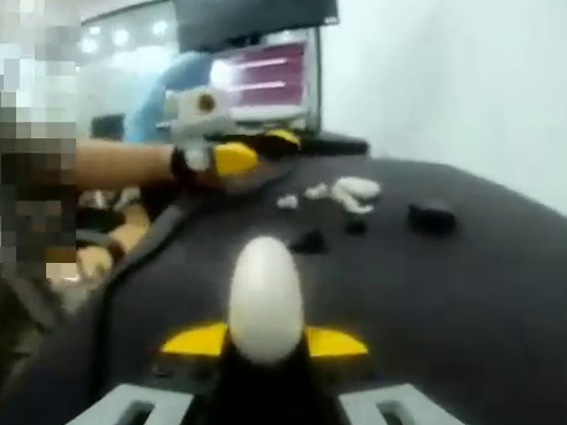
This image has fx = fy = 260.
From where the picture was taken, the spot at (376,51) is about 109.8 cm away.
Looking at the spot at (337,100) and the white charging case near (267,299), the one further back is the spot at (337,100).
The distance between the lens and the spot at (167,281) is 16.5 cm.
